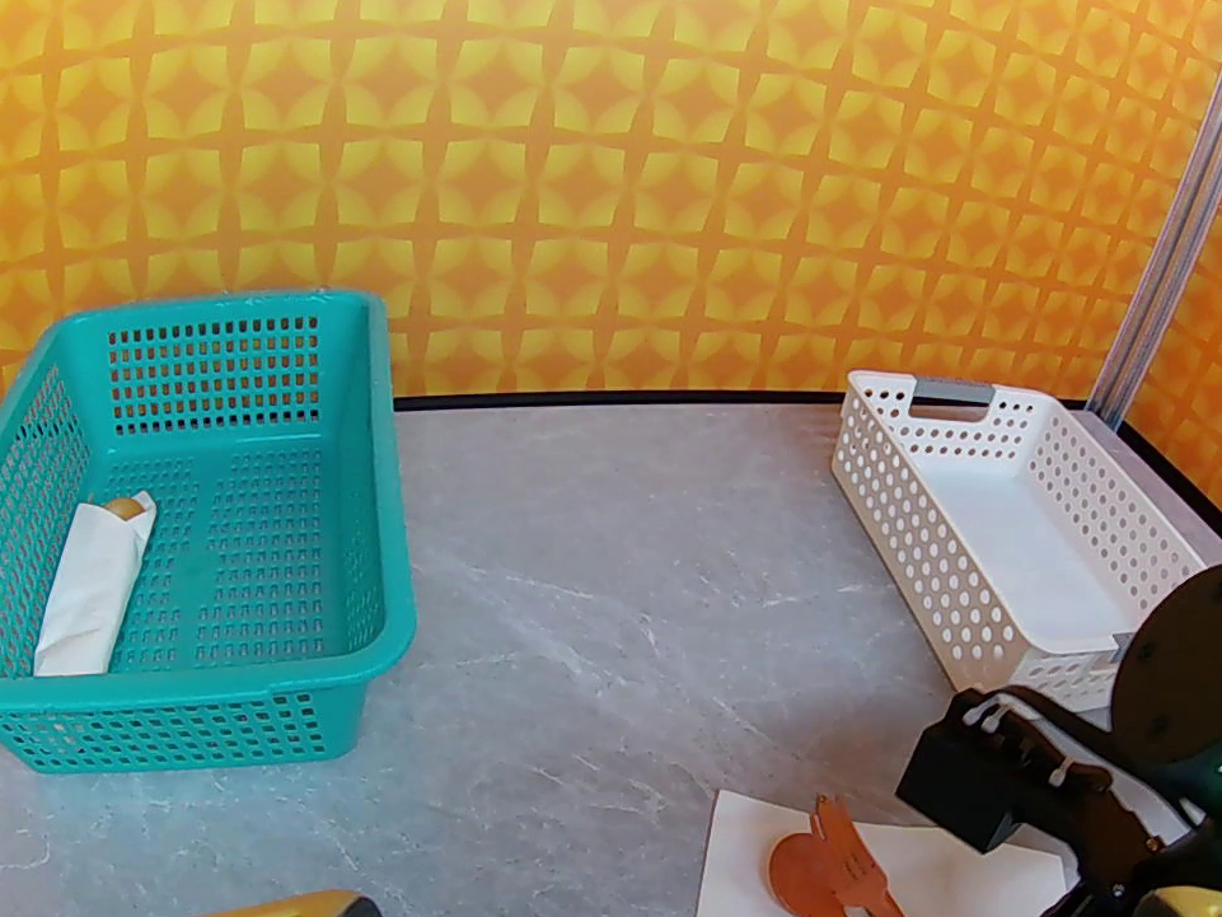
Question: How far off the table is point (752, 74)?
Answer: 27.7 centimeters.

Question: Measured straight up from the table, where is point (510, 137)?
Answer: 20.9 centimeters.

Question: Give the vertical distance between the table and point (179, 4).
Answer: 31.5 centimeters.

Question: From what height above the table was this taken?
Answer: 35.4 centimeters.

